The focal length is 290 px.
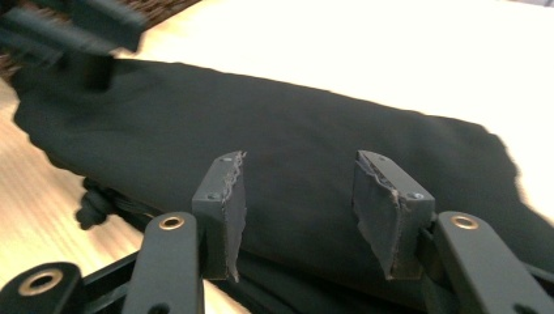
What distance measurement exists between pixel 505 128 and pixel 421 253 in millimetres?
172

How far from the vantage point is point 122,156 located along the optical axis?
0.155m

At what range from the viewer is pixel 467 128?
0.136m

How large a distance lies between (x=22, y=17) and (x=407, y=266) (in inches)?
6.70

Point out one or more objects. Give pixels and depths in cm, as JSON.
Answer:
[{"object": "black cloth", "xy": [273, 130], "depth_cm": 16.6}]

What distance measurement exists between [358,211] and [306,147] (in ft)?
0.188

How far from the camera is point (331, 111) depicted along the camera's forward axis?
0.167 m

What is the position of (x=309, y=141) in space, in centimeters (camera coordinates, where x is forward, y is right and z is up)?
(15.3, 1.7, 0.8)

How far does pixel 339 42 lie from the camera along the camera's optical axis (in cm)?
27.3

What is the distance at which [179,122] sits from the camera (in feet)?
0.572

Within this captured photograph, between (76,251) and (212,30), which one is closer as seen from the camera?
(76,251)

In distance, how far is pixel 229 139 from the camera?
0.552ft

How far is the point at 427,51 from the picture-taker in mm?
247

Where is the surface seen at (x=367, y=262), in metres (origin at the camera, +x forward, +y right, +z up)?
(0.095, 0.030, -0.035)

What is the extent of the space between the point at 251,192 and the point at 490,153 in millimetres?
106

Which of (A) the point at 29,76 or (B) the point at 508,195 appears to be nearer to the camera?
(B) the point at 508,195

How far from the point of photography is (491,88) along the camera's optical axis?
0.212 meters

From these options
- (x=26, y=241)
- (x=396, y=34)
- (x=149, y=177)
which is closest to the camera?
(x=149, y=177)
